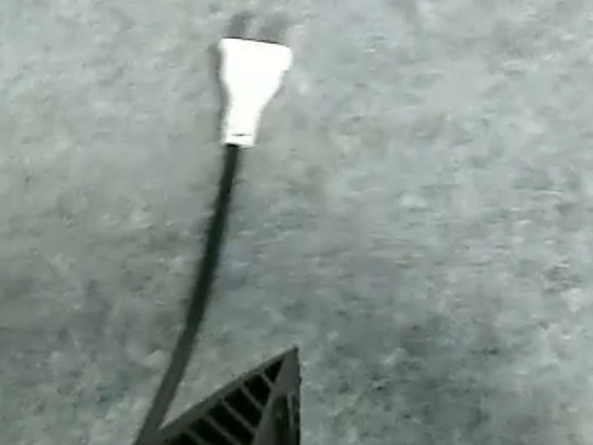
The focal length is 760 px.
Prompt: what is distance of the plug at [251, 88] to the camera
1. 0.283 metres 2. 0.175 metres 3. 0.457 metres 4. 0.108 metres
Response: 1. 0.283 metres

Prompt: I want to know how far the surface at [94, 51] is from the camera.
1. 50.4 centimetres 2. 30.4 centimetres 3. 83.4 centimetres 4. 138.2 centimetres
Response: 2. 30.4 centimetres

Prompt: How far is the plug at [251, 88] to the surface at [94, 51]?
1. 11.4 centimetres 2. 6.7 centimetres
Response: 2. 6.7 centimetres

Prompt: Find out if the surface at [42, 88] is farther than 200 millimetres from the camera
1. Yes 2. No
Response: 1. Yes

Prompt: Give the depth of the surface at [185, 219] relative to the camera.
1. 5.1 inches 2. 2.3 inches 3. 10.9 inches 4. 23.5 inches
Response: 3. 10.9 inches

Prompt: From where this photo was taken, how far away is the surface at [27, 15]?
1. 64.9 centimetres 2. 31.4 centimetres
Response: 2. 31.4 centimetres

